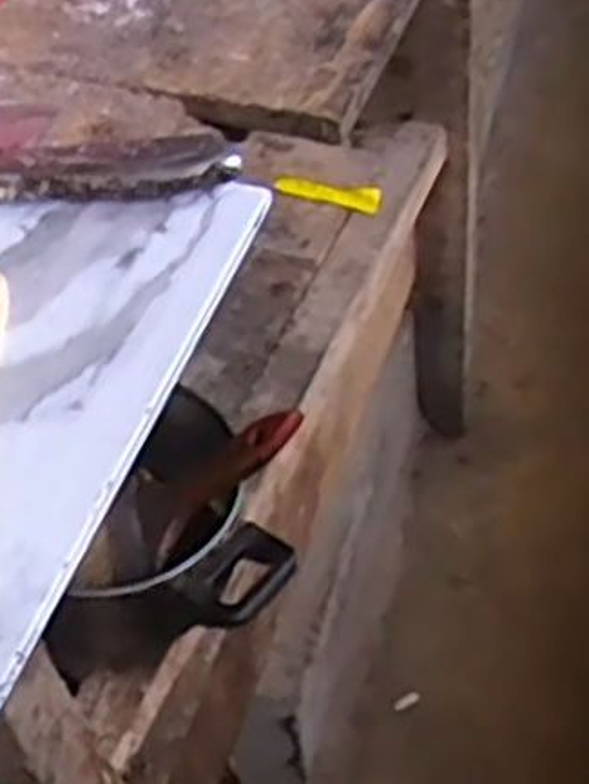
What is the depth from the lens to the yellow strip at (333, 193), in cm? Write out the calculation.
Opposite edges: (273, 188), (381, 202)
Physical size parallel to the image plane ~ 10.0 cm
Size in pixels = sqrt((381 - 273)**2 + (202 - 188)**2) = 109 px
Focal length ~ 1230 px
Distance = focal length * physical size / size in pixels = 1230 * 10.0 / 109 = 112.8 cm
